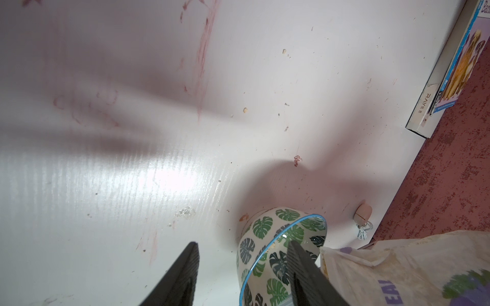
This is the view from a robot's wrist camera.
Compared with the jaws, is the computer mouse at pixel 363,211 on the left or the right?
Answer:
right
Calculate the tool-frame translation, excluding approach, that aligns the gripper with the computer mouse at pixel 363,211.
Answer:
right 27.8 centimetres; down 20.6 centimetres
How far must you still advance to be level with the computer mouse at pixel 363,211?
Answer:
23.2 centimetres
